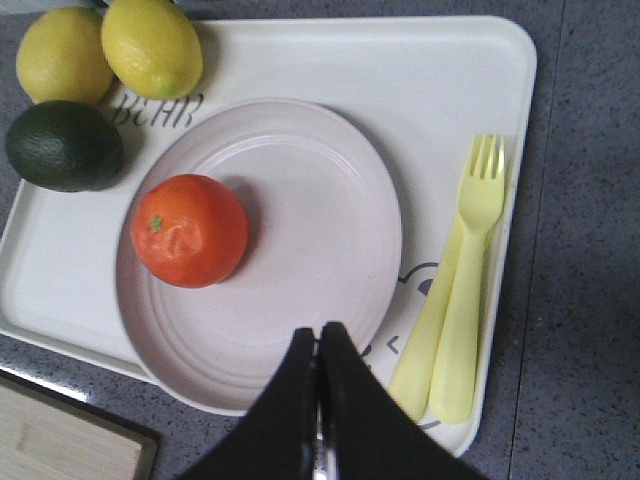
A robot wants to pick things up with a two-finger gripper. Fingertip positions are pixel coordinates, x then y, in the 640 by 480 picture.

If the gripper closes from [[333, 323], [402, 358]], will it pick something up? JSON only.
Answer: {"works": true}

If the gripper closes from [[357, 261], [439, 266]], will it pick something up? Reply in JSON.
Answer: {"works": true}

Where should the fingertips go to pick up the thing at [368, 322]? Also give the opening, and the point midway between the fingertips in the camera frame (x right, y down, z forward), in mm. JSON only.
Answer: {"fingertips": [[373, 261], [422, 271]], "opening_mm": 30, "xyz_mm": [48, 22, 293]}

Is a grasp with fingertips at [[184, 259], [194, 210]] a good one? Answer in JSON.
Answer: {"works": false, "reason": "too_narrow"}

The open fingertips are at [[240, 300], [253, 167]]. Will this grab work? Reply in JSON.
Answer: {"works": false, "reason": "slips"}

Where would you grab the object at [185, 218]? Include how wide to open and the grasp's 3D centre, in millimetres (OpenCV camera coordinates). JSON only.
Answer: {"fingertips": [[166, 299], [227, 170]], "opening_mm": 90, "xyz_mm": [-75, 3, 312]}

